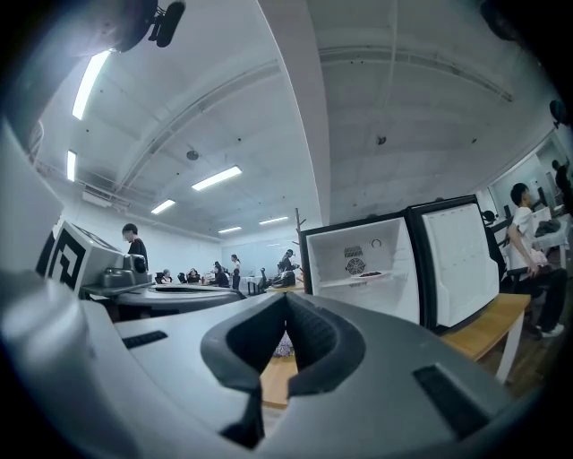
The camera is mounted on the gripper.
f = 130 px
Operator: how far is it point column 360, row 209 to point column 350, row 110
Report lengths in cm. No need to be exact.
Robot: My estimate is 375 centimetres.
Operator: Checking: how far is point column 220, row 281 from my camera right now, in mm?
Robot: About 3478 millimetres from the camera.
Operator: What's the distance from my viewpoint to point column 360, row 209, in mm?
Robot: Looks like 4837 millimetres.
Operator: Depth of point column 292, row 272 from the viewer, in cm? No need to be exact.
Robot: The depth is 216 centimetres.
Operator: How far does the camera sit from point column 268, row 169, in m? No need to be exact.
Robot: Maybe 3.26 metres.
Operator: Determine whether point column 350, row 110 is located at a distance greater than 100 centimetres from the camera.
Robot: Yes.
